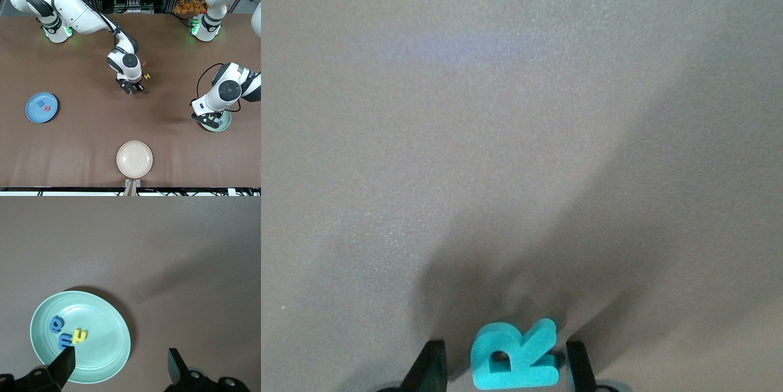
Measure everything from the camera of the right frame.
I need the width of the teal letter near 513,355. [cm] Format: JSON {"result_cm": 3.1}
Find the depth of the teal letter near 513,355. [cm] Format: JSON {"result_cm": 14.9}
